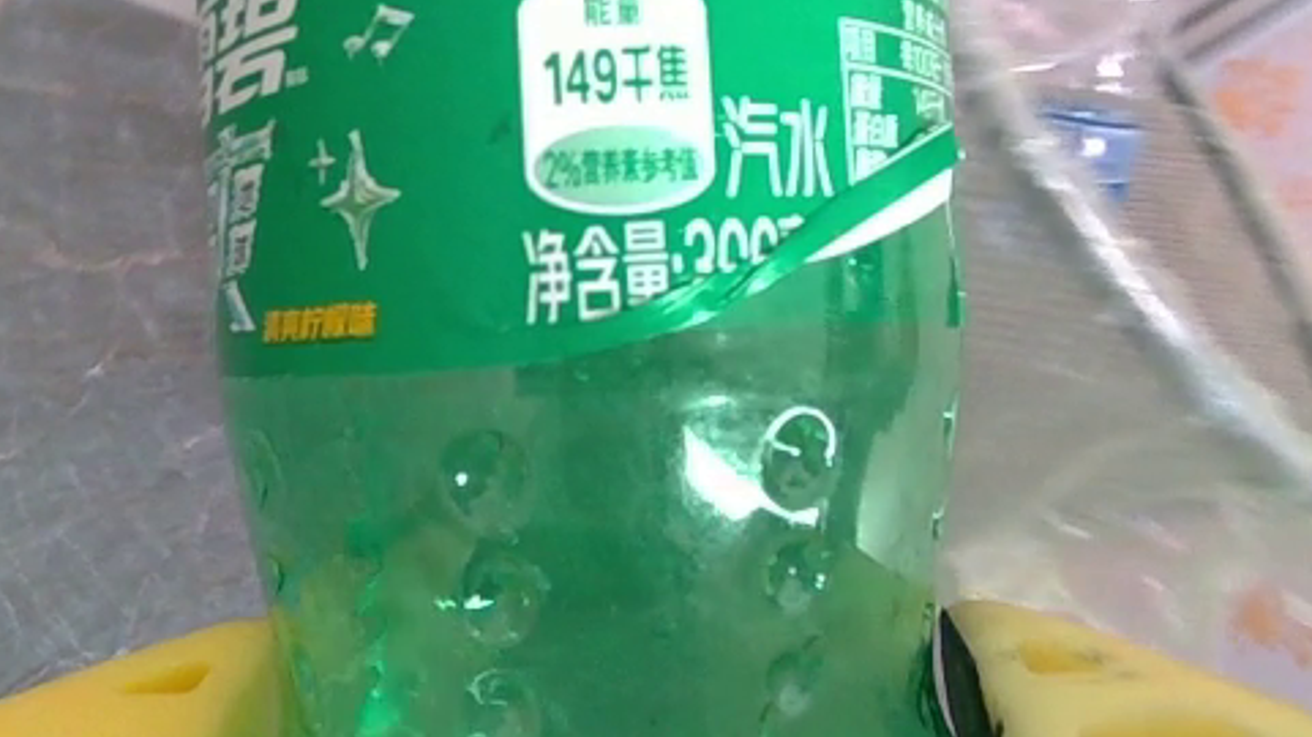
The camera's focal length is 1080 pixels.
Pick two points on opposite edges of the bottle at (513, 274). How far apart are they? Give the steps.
Real span ≈ 5.0 cm
Edges: (216, 287), (954, 255)
Apparent span = √((954 - 216)² + (287 - 255)²) = 739 px
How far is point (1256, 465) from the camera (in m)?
0.207
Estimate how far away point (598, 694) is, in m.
0.060
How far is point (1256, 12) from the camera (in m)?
0.652
